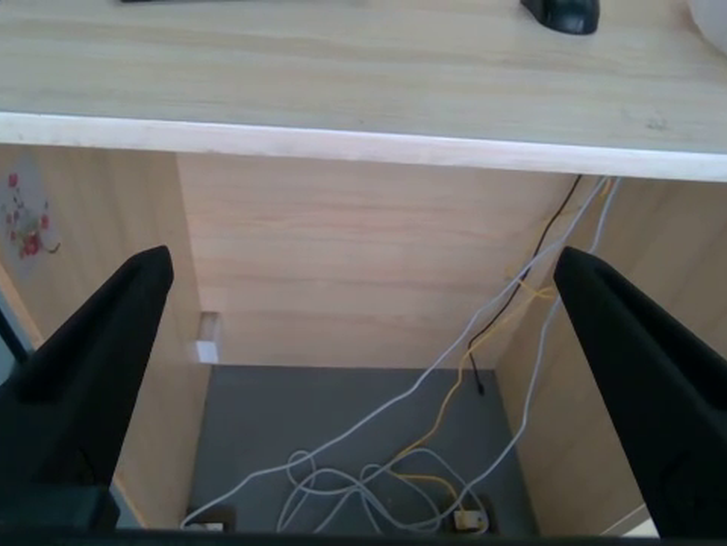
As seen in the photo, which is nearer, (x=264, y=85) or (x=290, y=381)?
(x=264, y=85)

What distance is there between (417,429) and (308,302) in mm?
409

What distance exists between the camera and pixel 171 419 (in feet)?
2.97

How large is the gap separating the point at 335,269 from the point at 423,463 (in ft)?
1.63

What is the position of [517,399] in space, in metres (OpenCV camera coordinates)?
(0.362, 0.301, 1.224)

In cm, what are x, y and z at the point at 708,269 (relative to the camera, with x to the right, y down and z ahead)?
(46.7, -0.4, 72.6)

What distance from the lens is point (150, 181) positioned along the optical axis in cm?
71.2

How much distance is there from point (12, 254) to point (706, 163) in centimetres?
49.6

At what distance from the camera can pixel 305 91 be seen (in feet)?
1.07

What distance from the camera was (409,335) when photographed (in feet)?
4.07

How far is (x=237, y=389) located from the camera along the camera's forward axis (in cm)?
123.9

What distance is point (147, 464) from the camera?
763 mm

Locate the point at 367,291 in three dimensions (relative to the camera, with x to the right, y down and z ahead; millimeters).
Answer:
(9, 45, 1120)

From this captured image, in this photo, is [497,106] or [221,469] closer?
[497,106]

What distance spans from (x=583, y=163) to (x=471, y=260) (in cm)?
76.1

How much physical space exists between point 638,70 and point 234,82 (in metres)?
0.31

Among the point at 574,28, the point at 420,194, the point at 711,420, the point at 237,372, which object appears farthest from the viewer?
the point at 237,372

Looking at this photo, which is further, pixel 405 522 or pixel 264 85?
pixel 405 522

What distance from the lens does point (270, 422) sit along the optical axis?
1.19 meters

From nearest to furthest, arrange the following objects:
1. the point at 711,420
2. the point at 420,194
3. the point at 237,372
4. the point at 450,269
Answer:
the point at 711,420 → the point at 420,194 → the point at 450,269 → the point at 237,372

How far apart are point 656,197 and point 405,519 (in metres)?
0.79

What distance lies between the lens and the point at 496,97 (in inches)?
13.67

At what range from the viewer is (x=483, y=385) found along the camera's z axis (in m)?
1.32
